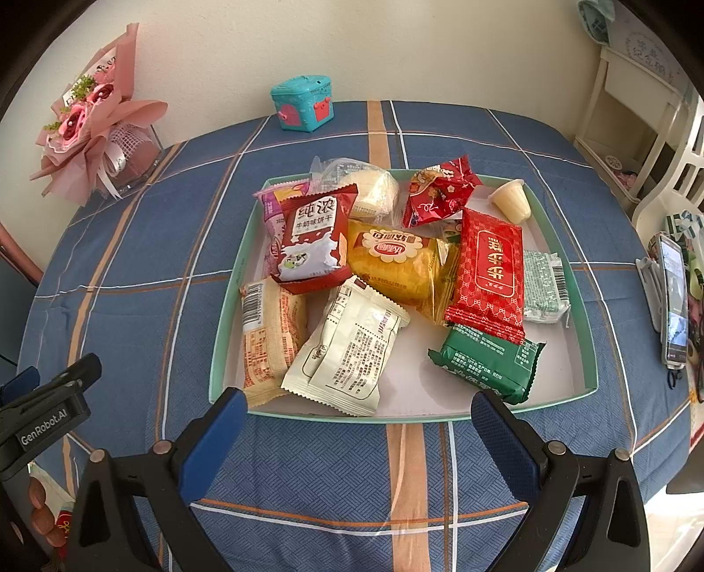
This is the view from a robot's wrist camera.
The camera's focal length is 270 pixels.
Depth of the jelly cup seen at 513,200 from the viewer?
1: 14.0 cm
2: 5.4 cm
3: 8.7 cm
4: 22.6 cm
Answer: 4
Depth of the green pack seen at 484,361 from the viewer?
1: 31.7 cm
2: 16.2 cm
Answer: 2
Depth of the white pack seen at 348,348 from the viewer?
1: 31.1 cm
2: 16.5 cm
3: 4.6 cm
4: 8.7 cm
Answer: 2
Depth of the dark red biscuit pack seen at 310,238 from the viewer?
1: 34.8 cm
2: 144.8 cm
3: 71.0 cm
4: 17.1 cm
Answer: 4
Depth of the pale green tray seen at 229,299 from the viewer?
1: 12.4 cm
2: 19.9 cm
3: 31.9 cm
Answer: 2
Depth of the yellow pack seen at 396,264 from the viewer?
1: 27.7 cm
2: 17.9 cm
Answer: 2
